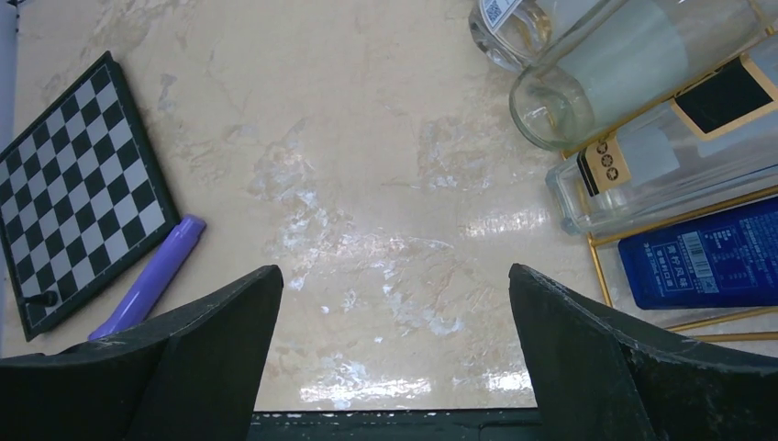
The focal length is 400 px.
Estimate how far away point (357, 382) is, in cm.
42.2
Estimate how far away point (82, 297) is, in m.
0.547
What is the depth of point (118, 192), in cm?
54.7
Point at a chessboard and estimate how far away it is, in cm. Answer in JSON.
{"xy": [87, 209], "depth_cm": 56.3}
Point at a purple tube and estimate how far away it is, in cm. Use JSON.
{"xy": [136, 305], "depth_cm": 49.8}
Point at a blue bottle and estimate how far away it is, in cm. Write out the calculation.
Location: (701, 264)
Opposite edges: (698, 219), (701, 307)
Size in pixels = √((701 - 698)² + (307 - 219)²) = 88 px
Actual size ≈ 6.0 cm
Depth = focal length × actual size / size in pixels = 400 × 6.0 / 88 = 27.3 cm
